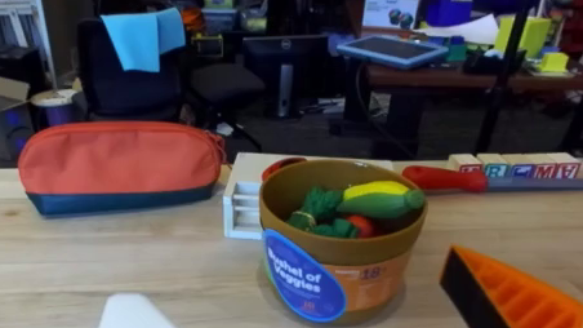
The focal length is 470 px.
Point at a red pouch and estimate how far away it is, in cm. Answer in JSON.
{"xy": [123, 163], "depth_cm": 55.2}
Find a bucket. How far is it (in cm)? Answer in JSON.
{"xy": [334, 273], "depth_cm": 35.8}
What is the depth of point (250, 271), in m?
0.471
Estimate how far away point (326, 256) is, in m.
0.351
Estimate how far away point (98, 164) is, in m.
0.549
